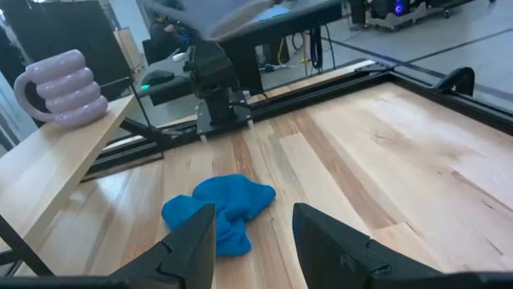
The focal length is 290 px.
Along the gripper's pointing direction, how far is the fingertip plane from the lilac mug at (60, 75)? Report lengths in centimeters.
34.9 centimeters.
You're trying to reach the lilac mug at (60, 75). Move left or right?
Left.
